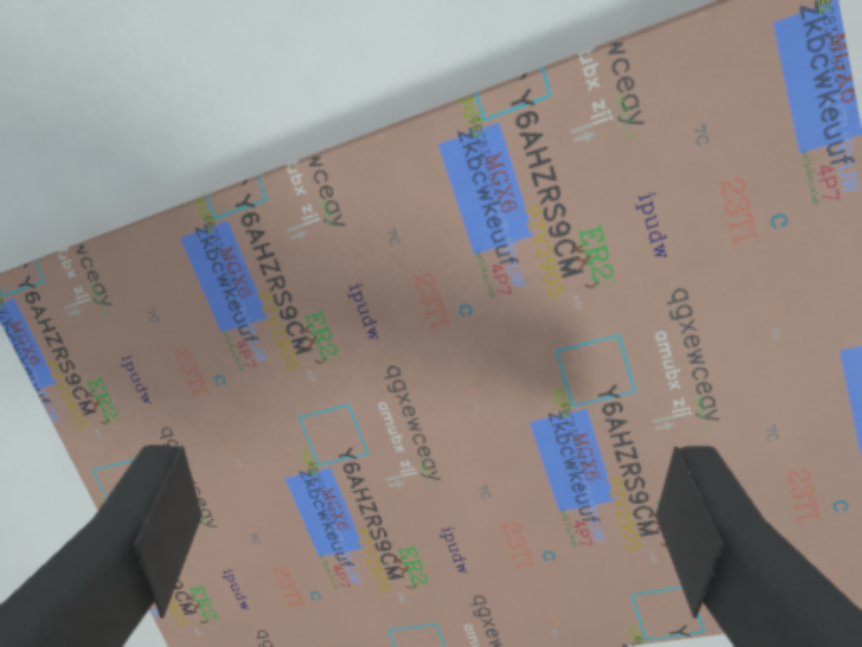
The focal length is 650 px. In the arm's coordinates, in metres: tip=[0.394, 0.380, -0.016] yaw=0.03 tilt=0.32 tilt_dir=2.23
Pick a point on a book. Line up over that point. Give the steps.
Book: pixel (490, 346)
Where the gripper would land: (460, 397)
Gap right in the image ≈ 0.006 m
Gap up in the image ≈ 0.014 m
Image right, in the arm's axes = (cos(yaw), sin(yaw)) = (cos(0.03), sin(0.03)) = (1.000, 0.030)
Image up, in the arm's axes = (-sin(yaw), cos(yaw)) = (-0.030, 1.000)
Move = gap right × image right + gap up × image up = 0.006 × (1.000, 0.030) + 0.014 × (-0.030, 1.000) = (0.006, 0.014) m
Goal = tip + move = (0.394, 0.380) + (0.006, 0.014) = (0.400, 0.394) m
Distance to move = √(0.006² + 0.014²) = 0.015 m
Lined up before moving (within 0.02 m)? 0.015 < 0.02, so yes
